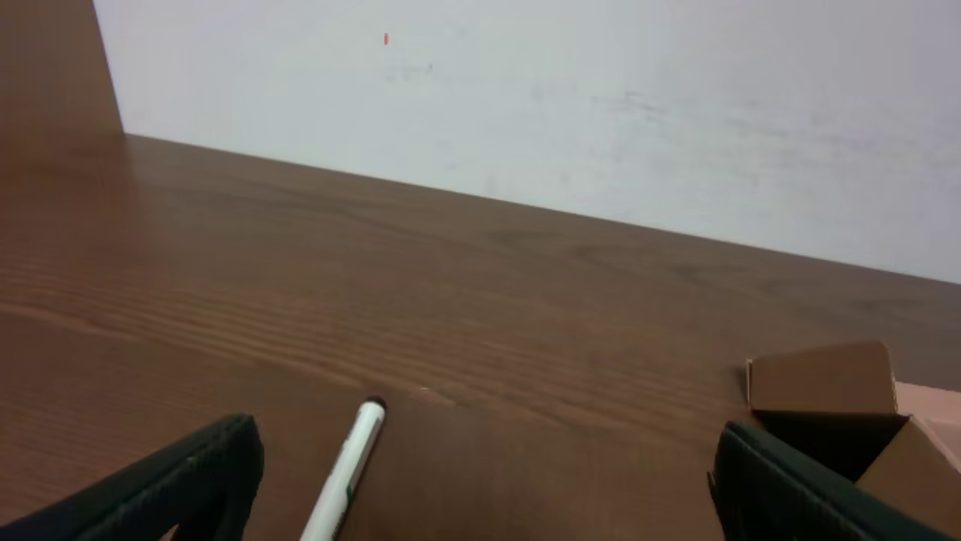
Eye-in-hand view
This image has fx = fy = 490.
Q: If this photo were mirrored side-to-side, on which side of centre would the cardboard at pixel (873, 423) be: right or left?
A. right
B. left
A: B. left
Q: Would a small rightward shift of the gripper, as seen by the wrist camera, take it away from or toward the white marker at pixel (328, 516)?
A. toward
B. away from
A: B. away from
